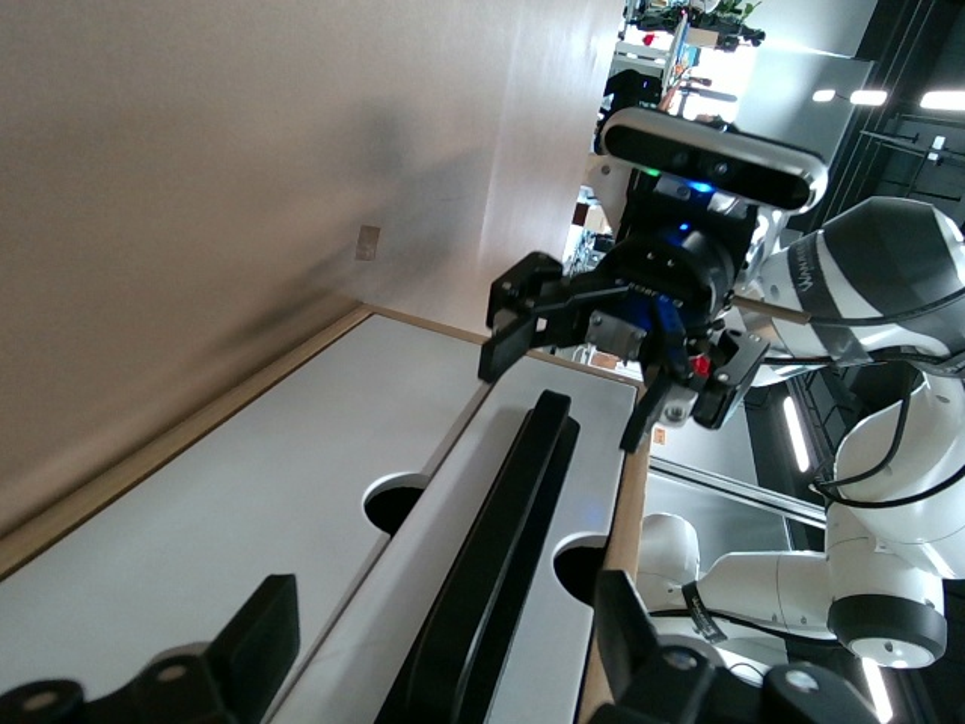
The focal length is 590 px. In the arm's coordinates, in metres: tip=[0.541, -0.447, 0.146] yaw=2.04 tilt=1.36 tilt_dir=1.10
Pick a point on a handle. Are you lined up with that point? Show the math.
Handle: at (507, 573)
Where the gripper would land if lowered vertically: (25, 433)
Error right in the image ~ 0.019 m
Error up in the image ~ -0.046 m
Image right, in the arm's axes = (cos(yaw), sin(yaw)) = (cos(2.04), sin(2.04)) = (-0.452, 0.892)
Image up, in the arm's axes = (-sin(yaw), cos(yaw)) = (-0.892, -0.452)
Move = error right * image right + error up * image up = 0.019 * (-0.452, 0.892) + (-0.046) * (-0.892, -0.452) = (0.032, 0.038) m
New position = tip + move = (0.541, -0.447) + (0.032, 0.038) = (0.573, -0.409) m
Distance to move = sqrt(0.032**2 + 0.038**2) = 0.050 m
Lined up (within 0.02 m)? 0.050 >= 0.02, so no
